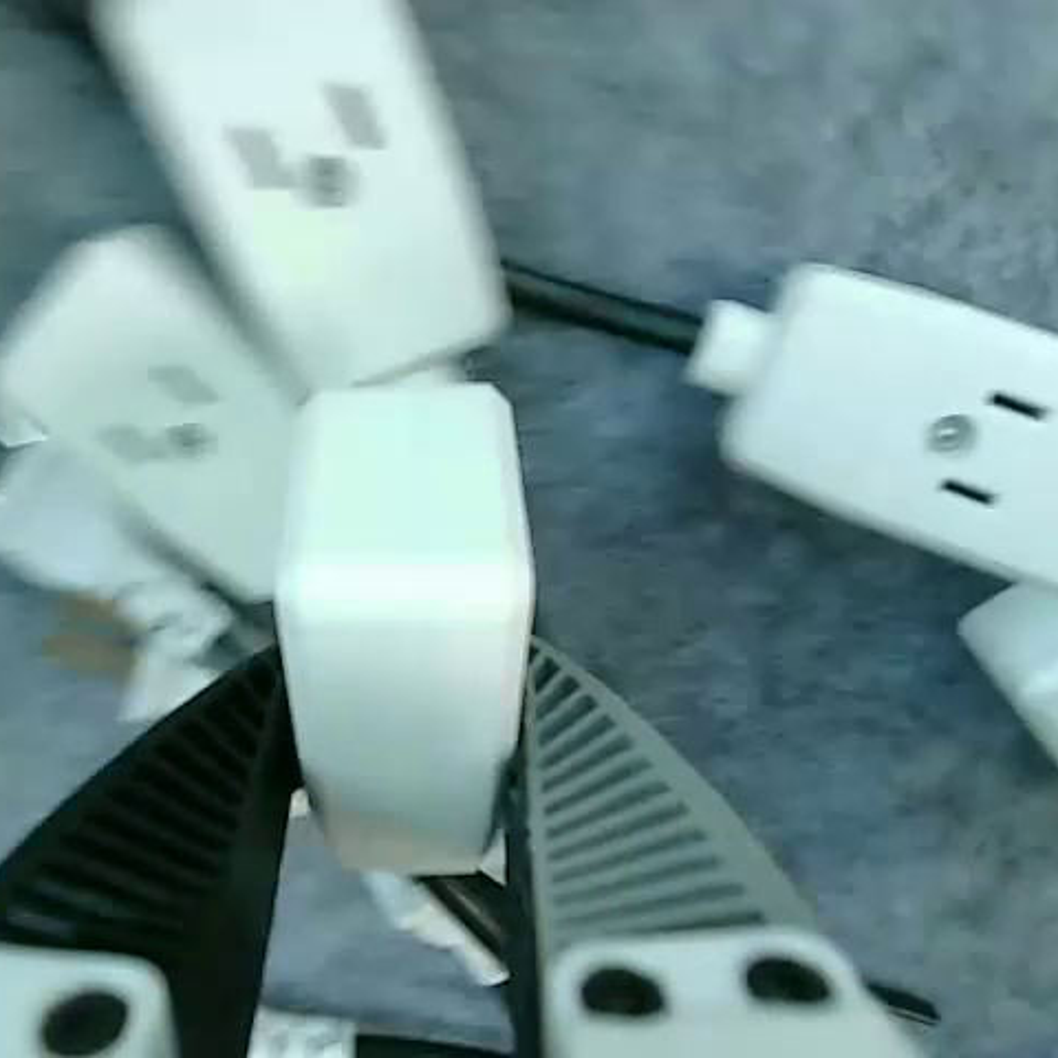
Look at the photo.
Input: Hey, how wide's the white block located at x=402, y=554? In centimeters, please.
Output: 2.5 centimeters
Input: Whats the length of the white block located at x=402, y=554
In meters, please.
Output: 0.060 meters
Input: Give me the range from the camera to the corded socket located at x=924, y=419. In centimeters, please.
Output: 13.0 centimeters
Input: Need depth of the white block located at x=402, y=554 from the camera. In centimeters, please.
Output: 9.6 centimeters
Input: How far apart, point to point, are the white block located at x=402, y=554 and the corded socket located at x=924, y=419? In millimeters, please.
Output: 78 millimeters
